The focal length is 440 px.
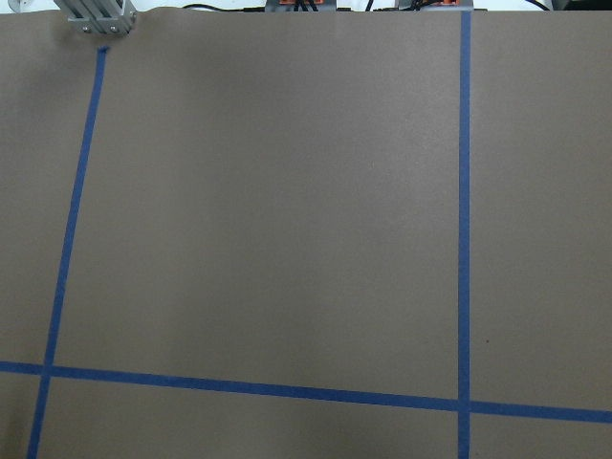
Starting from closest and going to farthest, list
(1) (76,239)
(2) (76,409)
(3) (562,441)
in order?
(3) (562,441) < (2) (76,409) < (1) (76,239)

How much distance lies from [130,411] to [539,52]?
1.778ft

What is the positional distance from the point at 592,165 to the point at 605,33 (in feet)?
0.48

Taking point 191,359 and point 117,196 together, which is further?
point 117,196

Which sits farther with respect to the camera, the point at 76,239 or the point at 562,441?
the point at 76,239

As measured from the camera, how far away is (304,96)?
47.0cm

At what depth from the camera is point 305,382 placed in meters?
0.41

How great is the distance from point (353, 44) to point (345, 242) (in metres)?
0.22

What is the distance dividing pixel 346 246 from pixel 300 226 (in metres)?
0.05

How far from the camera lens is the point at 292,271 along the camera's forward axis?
0.43m

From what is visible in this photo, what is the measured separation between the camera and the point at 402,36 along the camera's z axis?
474 millimetres

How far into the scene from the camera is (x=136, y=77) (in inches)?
19.42

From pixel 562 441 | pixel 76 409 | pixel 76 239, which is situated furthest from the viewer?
pixel 76 239

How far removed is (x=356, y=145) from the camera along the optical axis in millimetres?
452

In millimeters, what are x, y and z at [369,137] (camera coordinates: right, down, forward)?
(65, -93, 453)

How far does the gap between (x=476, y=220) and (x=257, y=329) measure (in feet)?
0.77

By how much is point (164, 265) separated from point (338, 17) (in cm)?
32.6

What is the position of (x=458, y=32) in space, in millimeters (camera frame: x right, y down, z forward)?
(162, -209, 469)

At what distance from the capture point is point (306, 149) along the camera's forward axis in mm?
456

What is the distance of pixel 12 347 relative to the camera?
1.437 ft

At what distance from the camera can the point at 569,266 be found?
40.7 centimetres

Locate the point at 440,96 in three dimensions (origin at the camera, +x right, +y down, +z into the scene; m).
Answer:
(0.138, -0.136, 0.455)

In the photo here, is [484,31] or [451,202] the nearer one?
[451,202]
